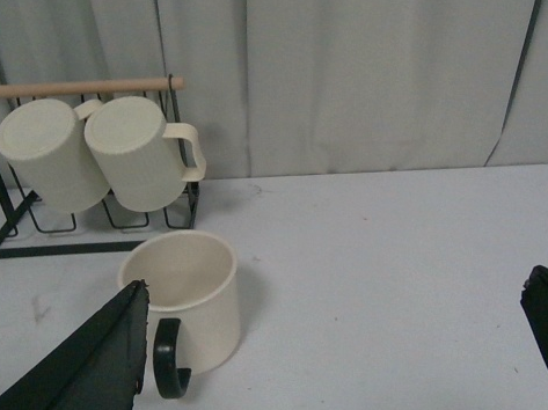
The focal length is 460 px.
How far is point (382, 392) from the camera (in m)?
0.362
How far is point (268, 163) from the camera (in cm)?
63.7
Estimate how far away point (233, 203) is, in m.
0.598
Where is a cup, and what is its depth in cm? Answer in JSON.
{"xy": [188, 266], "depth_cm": 42.0}
